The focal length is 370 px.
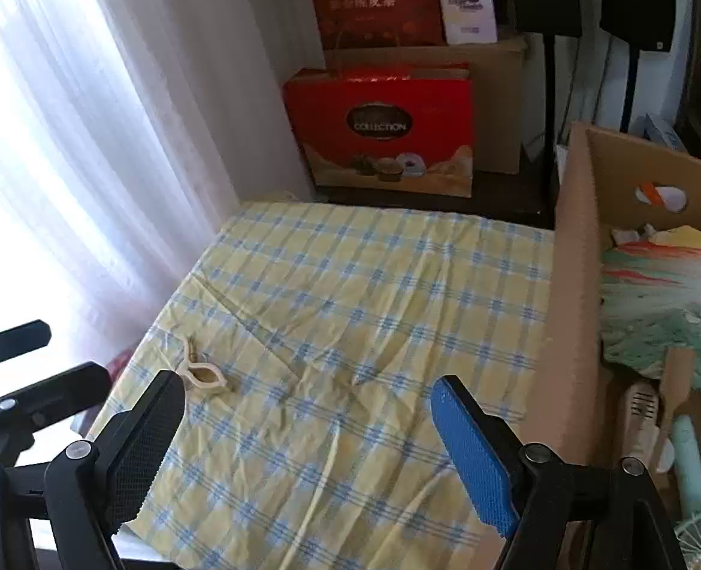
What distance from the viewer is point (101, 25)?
235mm

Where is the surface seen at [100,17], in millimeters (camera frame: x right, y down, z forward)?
(-237, -267, 228)

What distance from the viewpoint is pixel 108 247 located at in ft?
1.422

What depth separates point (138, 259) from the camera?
1.617 feet

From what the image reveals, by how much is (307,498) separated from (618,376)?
0.256 metres

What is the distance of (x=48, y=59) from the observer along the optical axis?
0.769ft

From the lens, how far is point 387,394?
0.901 ft

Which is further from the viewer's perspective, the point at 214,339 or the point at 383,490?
the point at 214,339

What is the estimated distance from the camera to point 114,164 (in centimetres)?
35.6

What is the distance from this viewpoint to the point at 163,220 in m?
0.443

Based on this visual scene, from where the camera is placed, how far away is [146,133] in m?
0.343

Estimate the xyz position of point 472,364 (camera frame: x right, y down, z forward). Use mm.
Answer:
(98, 63, 279)

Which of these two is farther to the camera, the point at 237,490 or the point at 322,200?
the point at 322,200

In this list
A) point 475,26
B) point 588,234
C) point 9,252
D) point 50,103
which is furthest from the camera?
point 475,26

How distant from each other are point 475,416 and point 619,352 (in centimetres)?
21.8

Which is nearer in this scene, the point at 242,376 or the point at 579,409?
the point at 579,409

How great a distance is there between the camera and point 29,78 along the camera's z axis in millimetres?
235

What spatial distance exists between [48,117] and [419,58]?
57.4cm

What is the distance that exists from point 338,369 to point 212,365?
0.112m

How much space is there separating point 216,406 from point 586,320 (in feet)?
0.927

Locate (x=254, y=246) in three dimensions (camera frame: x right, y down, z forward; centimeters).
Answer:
(-11.0, -4.5, 41.4)

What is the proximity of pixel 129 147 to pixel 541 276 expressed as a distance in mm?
461

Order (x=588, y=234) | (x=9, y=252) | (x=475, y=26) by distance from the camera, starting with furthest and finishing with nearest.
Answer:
(x=475, y=26)
(x=9, y=252)
(x=588, y=234)
